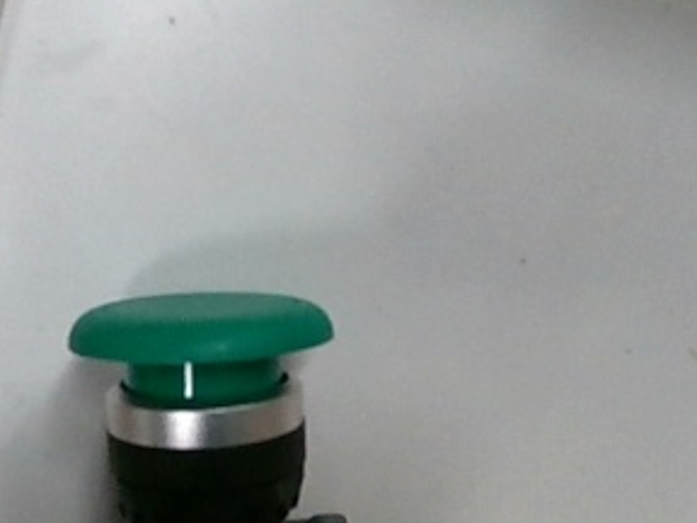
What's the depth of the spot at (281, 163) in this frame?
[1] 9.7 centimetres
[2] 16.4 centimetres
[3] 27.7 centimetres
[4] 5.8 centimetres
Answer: 2
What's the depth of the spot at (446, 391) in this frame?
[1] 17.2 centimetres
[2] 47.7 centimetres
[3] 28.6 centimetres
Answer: 1
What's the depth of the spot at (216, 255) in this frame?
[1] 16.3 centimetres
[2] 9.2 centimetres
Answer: 1
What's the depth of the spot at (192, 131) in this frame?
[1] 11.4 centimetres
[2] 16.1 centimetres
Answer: 2
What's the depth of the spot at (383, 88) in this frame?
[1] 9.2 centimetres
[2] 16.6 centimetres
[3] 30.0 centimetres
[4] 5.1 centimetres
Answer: 2
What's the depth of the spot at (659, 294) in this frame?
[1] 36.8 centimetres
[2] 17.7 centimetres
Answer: 2
